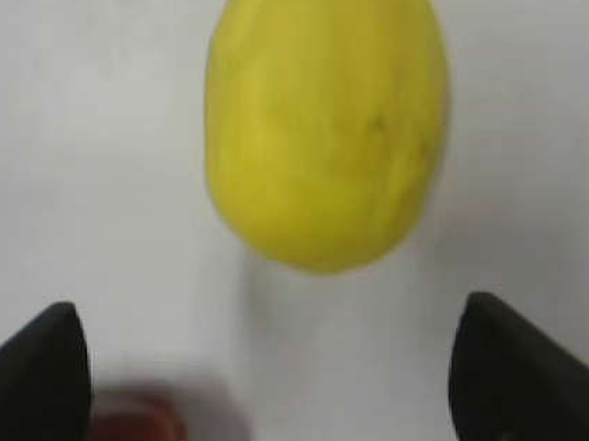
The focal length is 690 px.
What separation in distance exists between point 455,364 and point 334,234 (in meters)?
0.04

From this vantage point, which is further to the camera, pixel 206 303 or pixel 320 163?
pixel 206 303

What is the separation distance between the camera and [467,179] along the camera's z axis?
0.21m

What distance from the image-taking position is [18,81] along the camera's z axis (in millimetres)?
198

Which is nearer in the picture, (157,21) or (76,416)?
(76,416)

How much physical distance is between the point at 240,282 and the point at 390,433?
6.9cm

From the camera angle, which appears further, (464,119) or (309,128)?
(464,119)

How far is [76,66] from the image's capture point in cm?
19.8

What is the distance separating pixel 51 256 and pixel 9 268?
0.01m

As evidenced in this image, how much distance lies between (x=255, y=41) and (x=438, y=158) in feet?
0.25

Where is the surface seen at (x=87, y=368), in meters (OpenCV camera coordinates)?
(-0.036, 0.026, 0.121)

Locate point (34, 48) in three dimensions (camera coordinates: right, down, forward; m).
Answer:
(-0.075, -0.049, 0.196)

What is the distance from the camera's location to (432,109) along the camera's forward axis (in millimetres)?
162

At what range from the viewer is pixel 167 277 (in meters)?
0.21

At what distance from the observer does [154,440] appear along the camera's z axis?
18.8cm

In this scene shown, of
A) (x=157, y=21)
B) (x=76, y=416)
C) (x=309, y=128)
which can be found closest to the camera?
(x=76, y=416)

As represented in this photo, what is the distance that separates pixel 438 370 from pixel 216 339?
0.229 ft

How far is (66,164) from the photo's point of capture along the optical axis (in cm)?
20.3

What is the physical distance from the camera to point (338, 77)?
0.14m

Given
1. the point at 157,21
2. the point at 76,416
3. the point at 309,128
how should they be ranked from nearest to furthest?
the point at 76,416, the point at 309,128, the point at 157,21

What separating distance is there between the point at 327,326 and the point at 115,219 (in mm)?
73

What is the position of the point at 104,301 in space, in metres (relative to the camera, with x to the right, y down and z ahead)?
(-0.058, 0.025, 0.211)

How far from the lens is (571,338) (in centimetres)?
21.6
